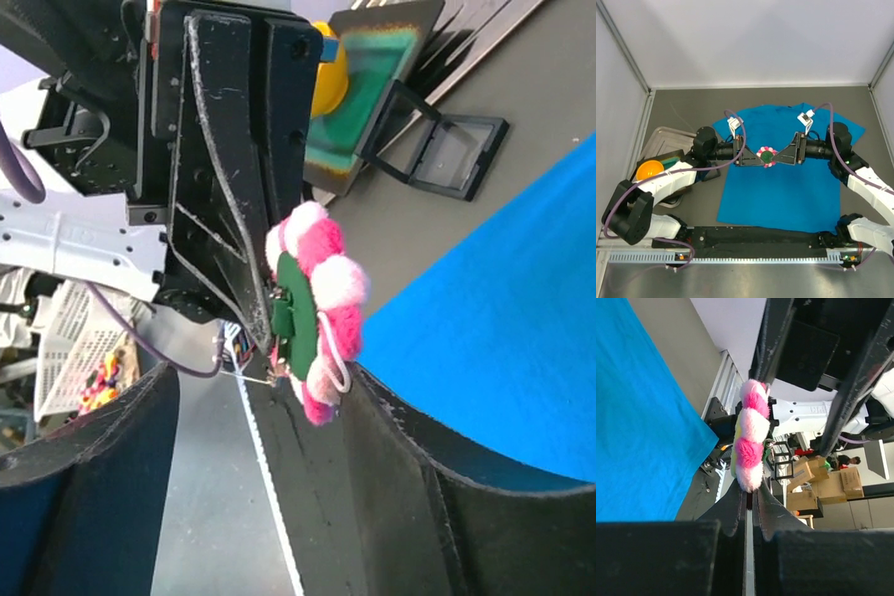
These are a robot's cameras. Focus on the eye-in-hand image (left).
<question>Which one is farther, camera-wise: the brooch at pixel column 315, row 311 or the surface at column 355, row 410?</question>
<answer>The brooch at pixel column 315, row 311</answer>
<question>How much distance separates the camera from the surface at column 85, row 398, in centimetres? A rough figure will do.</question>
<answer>95cm</answer>
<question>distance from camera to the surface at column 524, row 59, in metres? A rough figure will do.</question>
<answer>0.40m</answer>
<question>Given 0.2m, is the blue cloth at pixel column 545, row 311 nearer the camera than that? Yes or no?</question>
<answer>No</answer>
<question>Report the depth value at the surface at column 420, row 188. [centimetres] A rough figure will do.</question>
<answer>45cm</answer>
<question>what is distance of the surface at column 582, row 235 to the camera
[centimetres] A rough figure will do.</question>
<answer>33cm</answer>
